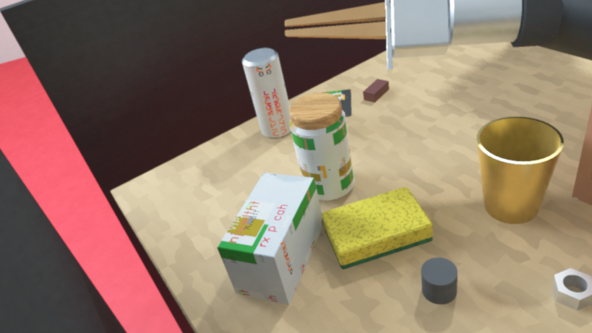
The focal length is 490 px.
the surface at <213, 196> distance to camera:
691 millimetres.
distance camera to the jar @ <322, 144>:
576 millimetres.
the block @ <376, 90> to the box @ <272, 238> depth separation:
306 millimetres.
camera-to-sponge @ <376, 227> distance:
548 millimetres.
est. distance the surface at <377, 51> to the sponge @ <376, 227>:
793 millimetres.
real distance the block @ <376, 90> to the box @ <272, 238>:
396 millimetres.
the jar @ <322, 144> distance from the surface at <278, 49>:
554 millimetres.
